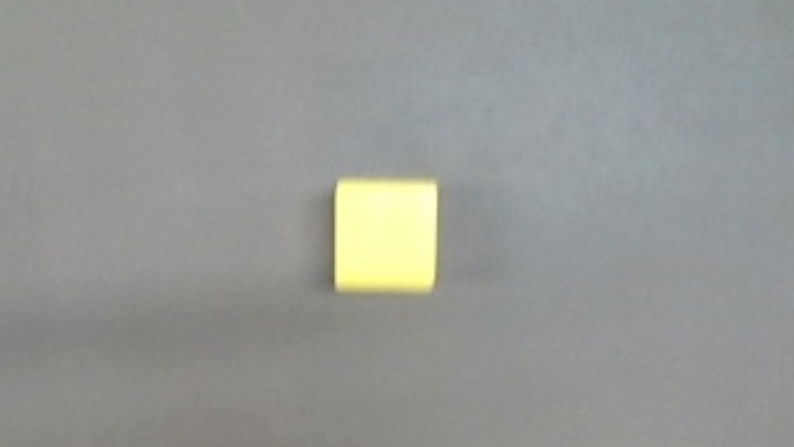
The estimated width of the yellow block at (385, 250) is 1.9 in.
